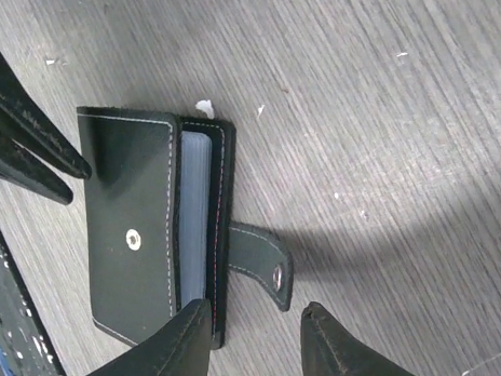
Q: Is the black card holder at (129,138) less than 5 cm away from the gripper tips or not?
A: no
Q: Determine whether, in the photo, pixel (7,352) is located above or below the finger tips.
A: below
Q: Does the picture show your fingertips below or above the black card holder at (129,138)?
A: below
